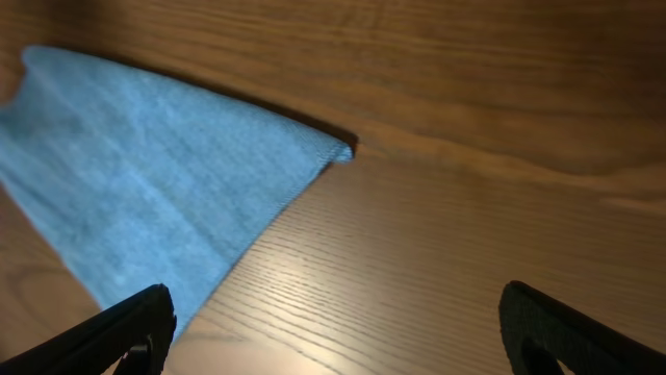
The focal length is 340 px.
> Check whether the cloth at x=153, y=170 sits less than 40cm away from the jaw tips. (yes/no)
Yes
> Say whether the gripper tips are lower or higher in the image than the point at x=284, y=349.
Higher
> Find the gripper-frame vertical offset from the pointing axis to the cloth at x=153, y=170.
Down by 3.9cm
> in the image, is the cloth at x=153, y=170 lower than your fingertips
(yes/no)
No
